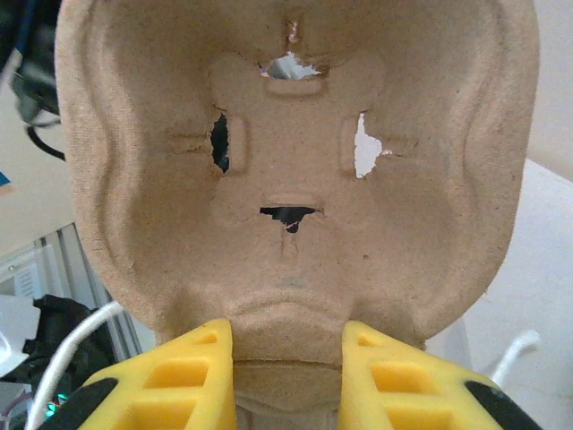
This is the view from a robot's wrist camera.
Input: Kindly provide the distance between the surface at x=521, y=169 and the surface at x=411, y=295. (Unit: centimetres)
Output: Around 4.0cm, point to point.
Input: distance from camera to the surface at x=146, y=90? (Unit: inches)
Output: Roughly 3.4in from the viewpoint.
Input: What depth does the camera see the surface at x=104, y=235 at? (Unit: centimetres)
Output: About 8.3cm.
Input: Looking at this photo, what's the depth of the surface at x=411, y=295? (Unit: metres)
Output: Approximately 0.093m.
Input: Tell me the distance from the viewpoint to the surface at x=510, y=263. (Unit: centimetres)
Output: Its depth is about 49.3cm.
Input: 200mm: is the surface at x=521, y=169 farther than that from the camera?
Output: no
